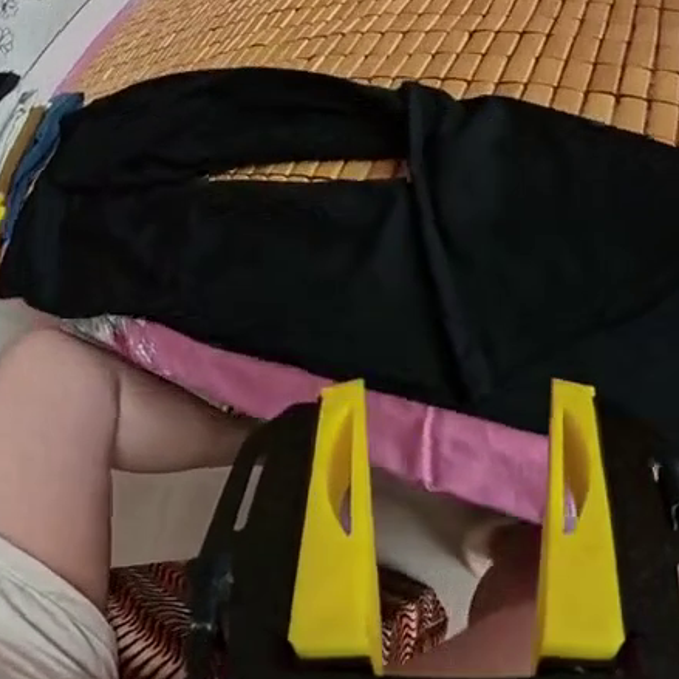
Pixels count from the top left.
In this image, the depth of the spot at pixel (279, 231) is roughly 30.9 centimeters.
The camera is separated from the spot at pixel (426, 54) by 32.5 centimeters.
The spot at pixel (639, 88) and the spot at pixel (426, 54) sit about 17.8 centimeters from each other.
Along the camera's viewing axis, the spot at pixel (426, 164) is 25.9 centimeters out.
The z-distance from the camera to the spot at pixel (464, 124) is 25.7 centimeters.
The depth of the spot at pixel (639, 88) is 22.5 centimeters.
